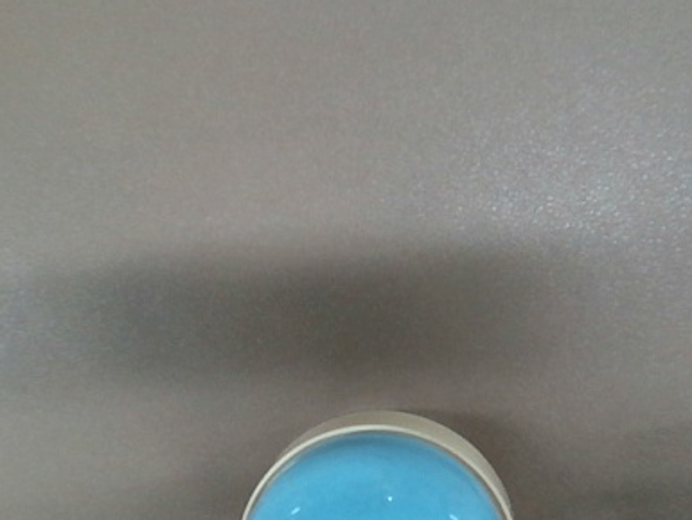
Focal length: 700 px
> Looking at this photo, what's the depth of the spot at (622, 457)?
0.151 m
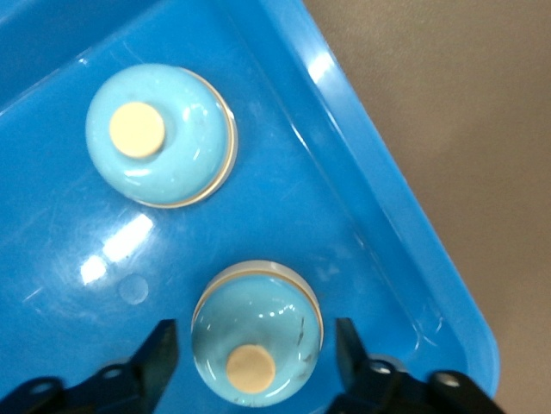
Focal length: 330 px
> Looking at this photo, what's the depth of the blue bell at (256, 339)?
0.136 m
